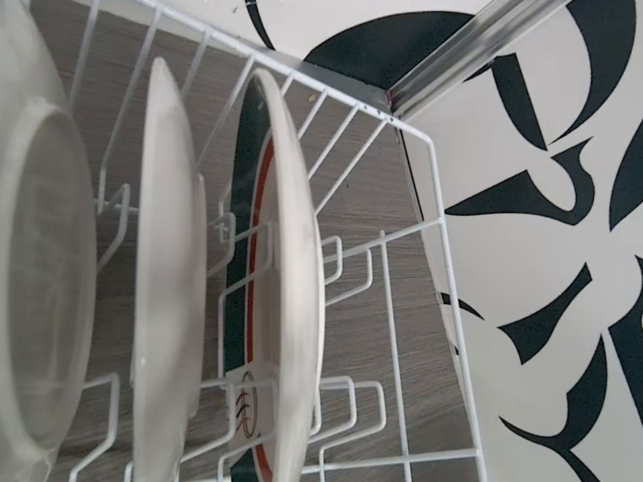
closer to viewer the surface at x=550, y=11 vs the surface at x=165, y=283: The surface at x=165, y=283.
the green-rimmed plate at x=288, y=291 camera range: 0.126 meters.
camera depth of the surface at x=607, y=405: 0.416 meters.
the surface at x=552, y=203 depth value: 0.461 meters.
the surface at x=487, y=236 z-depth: 0.515 meters.
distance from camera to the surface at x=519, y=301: 0.484 meters.
